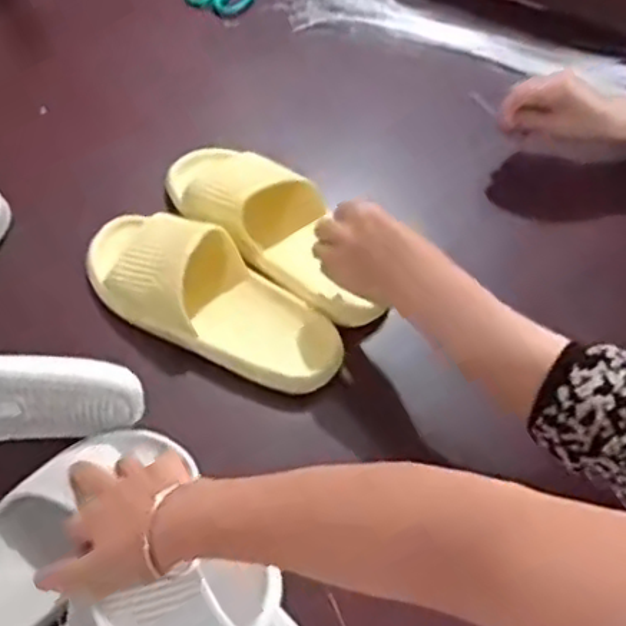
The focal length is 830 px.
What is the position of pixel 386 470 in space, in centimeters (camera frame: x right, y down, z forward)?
(3.4, 7.7, 41.1)

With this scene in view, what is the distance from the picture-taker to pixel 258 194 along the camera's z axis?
78.6 centimetres

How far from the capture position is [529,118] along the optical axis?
851 mm

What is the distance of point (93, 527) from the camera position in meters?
0.531

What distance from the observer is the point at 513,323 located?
640 millimetres

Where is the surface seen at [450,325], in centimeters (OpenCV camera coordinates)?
(10.5, 1.0, 66.2)

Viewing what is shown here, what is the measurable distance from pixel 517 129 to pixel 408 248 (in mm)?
278

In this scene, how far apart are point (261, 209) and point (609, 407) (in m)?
0.360

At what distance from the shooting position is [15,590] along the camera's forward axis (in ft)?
1.911

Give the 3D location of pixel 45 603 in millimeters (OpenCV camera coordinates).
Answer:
(-191, 206, 578)

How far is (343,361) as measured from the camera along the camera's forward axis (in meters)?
0.752

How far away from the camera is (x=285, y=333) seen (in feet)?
2.425

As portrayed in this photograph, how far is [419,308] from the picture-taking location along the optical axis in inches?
26.39

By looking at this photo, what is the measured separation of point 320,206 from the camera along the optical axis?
0.807 meters
